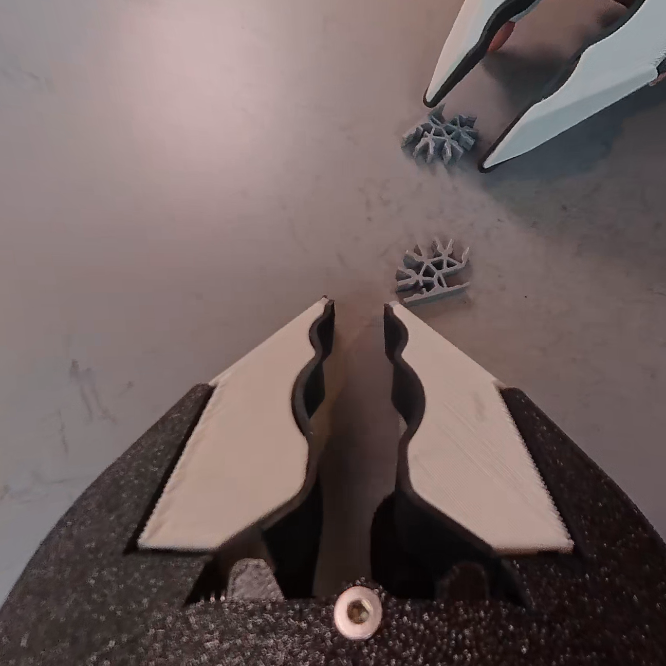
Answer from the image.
what depth is pixel (x=466, y=478) at
a: 12.4 cm
b: 21.5 cm
c: 7.1 cm
d: 37.3 cm
Answer:
c
Distance, pixel (x=171, y=121) to the grey tabletop located at (x=139, y=70)?
a: 0.5 cm
b: 2.8 cm
c: 1.6 cm
d: 0.9 cm
Answer:
b
Could you estimate how far the grey tabletop located at (x=139, y=70) is from the camera?
a: 18.6 cm
b: 11.7 cm
c: 29.5 cm
Answer:
a
